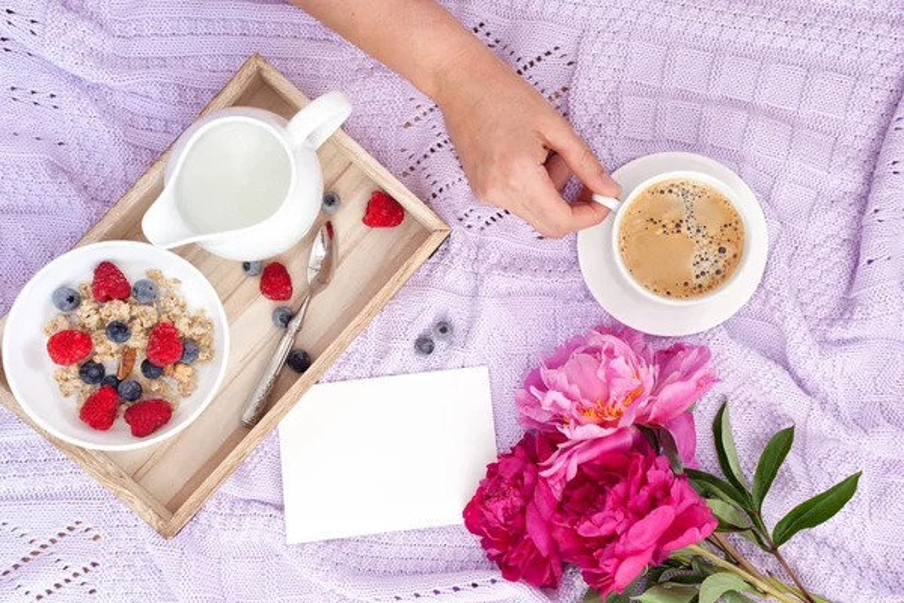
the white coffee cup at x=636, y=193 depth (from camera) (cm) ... 93
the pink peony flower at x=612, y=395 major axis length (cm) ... 13
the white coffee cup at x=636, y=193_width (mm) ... 98
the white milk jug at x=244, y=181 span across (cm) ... 11
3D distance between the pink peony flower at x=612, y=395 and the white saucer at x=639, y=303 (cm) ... 12
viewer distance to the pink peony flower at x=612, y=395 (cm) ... 86
